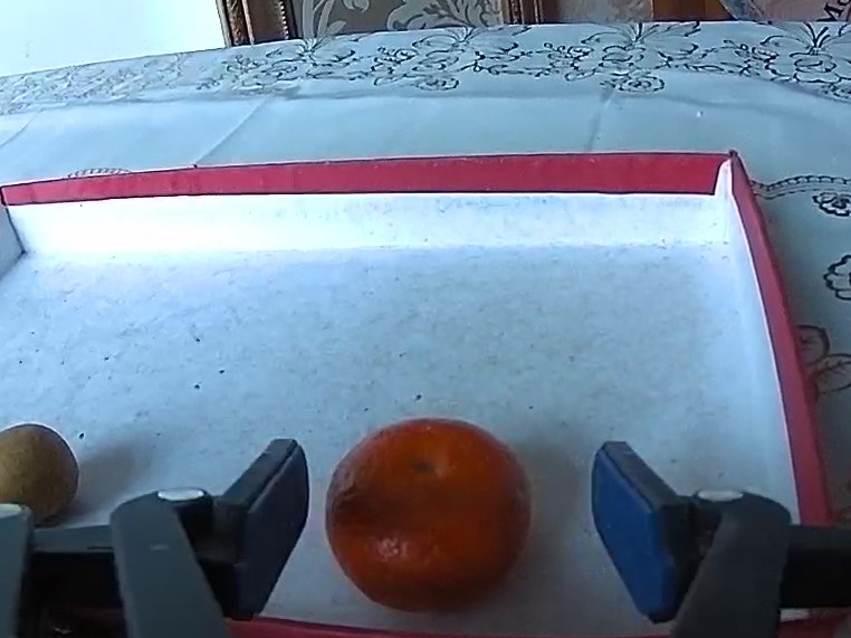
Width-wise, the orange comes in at four centimetres.
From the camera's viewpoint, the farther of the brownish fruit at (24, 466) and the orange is the brownish fruit.
